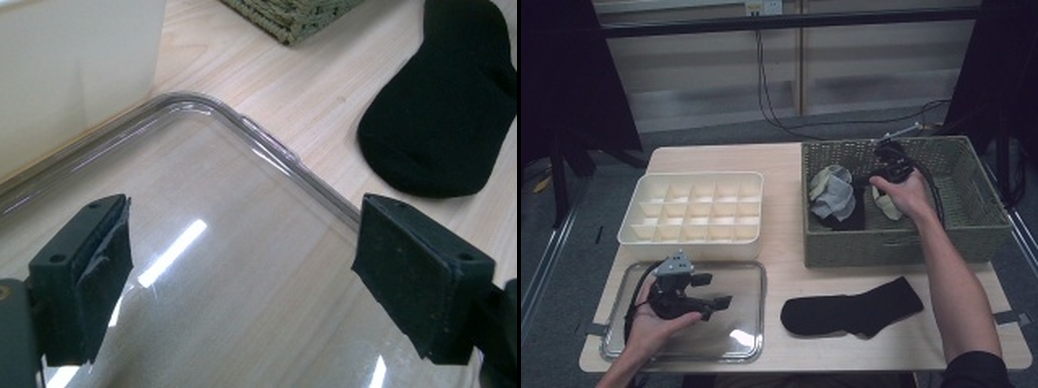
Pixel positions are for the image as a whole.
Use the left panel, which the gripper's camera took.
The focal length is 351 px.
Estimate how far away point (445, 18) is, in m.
0.295
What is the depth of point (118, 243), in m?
0.088
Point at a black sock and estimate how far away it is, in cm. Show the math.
Pixel: (443, 114)
Edges: (400, 71), (507, 130)
Apparent span = √((507 - 400)² + (130 - 71)²) = 122 px
Real span ≈ 7.8 cm
Depth = focal length × real span / apparent span = 351 × 7.8 / 122 = 22.4 cm
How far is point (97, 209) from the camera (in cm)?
8.8
